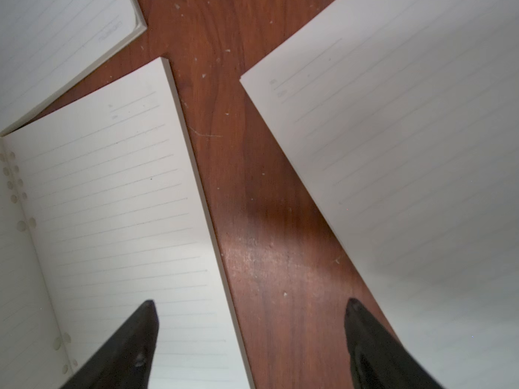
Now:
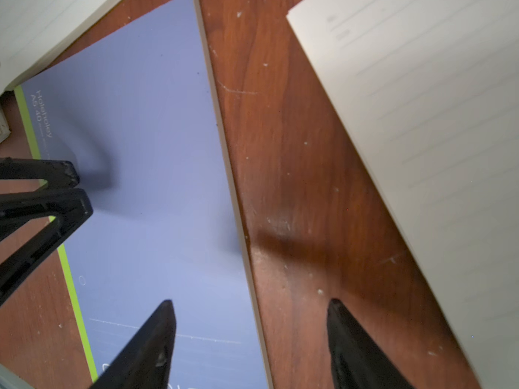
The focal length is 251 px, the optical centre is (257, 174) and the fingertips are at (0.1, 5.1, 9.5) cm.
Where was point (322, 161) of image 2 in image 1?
[277, 187]
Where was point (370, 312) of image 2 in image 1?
[325, 306]
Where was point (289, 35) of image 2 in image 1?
[243, 92]
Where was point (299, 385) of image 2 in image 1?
[276, 380]
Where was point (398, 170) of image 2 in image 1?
[331, 191]
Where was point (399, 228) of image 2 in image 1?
[335, 233]
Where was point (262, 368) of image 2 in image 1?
[242, 369]
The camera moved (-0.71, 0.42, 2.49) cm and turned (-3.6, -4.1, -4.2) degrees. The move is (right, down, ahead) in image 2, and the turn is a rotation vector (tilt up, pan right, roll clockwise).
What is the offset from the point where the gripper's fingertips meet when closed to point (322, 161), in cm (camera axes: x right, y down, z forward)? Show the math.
Match in image 1: (277, 187)
Lens distortion: small
Corrected for the turn = (277, 187) rotated by (3.6, 4.1, 4.2) degrees = (295, 173)
Parallax in x = 295 - 322 = -27 px
Pixels from centre = 295 - 257 = 38 px
Depth = (focal length × move right - pixels from centre × move ahead) / parallax = (251 × (-0.71) - 38 × 2.49) / (-27) = (-178.21 - 94.62) / (-27) = -272.83 / (-27) = 10.1 cm
Right of the camera = (x - centre x) × depth / focal length = (322 - 257) × 10.1 / 251 = 2.6 cm
Down from the camera = (y - centre y) × depth / focal length = (161 - 174) × 10.1 / 251 = -0.5 cm
From the fingertips = (right, down, depth) - fingertips = (2.6, -0.5, 10.1) - (0.1, 5.1, 9.5) = (2.5, -5.6, 0.6) cm
Would the fingertips close on that exact spot? no
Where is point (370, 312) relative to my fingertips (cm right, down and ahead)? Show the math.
Match in image 1: (325, 306)
Lens distortion: small
Corrected for the turn = (325, 306) rotated by (3.6, 4.1, 4.2) degrees = (333, 294)
Parallax in x = 333 - 370 = -37 px
Pixels from centre = 333 - 257 = 76 px
Depth = (focal length × move right - pixels from centre × move ahead) / parallax = (251 × (-0.71) - 76 × 2.49) / (-37) = (-178.21 - 189.24) / (-37) = -367.45 / (-37) = 9.9 cm
Right of the camera ≈ 4.5 cm
Down from the camera ≈ 5.1 cm
From the fingertips = (right, down, depth) - fingertips = (4.5, 5.1, 9.9) - (0.1, 5.1, 9.5) = (4.4, 0.0, 0.4) cm
Would the fingertips close on that exact spot? maybe
